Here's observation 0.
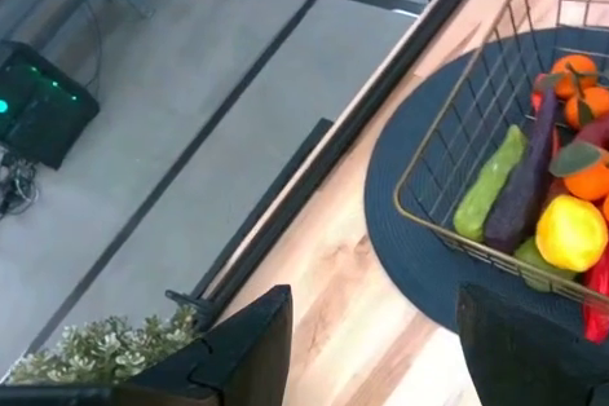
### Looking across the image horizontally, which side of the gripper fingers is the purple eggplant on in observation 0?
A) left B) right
B

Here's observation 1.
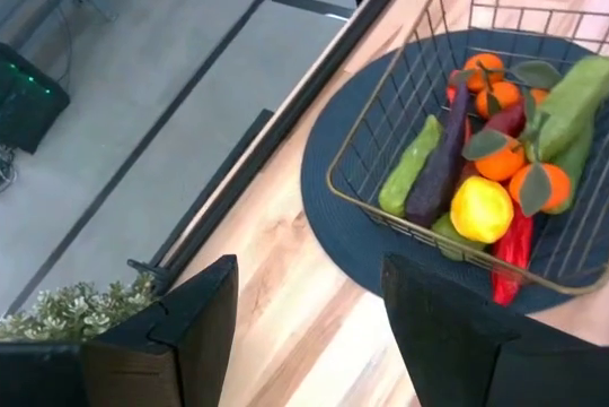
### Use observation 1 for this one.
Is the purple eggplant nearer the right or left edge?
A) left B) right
B

